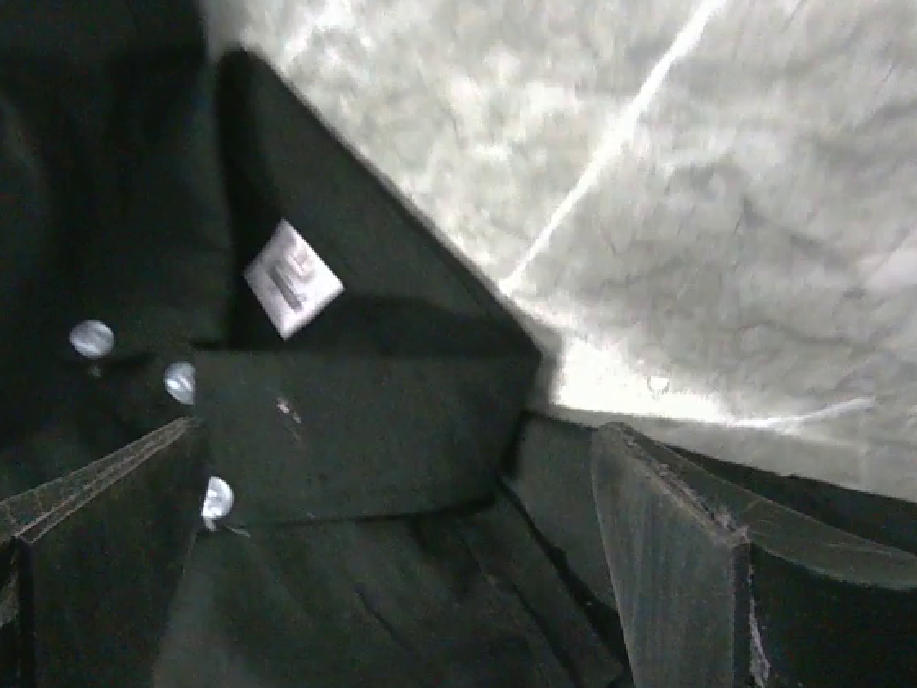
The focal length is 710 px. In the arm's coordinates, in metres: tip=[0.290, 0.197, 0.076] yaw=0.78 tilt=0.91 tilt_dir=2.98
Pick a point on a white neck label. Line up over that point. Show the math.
White neck label: pixel (291, 278)
Going straight down, the gripper lands at: (532, 385)
Gap right in the image ≈ -0.093 m
Gap up in the image ≈ 0.024 m
Image right, in the arm's axes = (cos(yaw), sin(yaw)) = (cos(0.78), sin(0.78)) = (0.711, 0.703)
Image up, in the arm's axes = (-sin(yaw), cos(yaw)) = (-0.703, 0.711)
Move = gap right × image right + gap up × image up = -0.093 × (0.711, 0.703) + 0.024 × (-0.703, 0.711) = (-0.083, -0.048) m
Goal = tip + move = (0.290, 0.197) + (-0.083, -0.048) = (0.207, 0.149) m
Length of the move = √((-0.083)² + (-0.048)²) = 0.096 m
Lined up already (within 0.02 m)? 0.096 ≥ 0.02, so no
